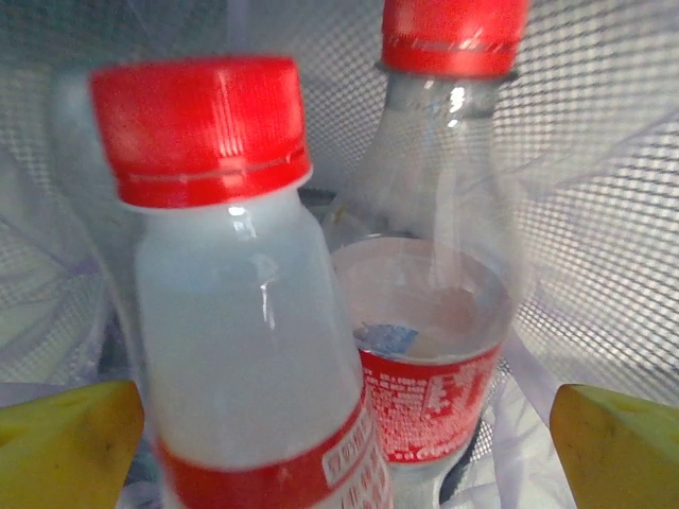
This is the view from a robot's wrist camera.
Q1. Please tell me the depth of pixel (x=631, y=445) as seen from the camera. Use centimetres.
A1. 7 cm

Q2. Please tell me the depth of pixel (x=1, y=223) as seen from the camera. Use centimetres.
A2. 14 cm

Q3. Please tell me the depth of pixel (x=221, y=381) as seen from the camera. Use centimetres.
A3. 7 cm

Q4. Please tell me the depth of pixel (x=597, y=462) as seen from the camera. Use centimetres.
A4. 8 cm

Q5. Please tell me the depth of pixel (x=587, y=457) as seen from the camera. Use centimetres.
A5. 8 cm

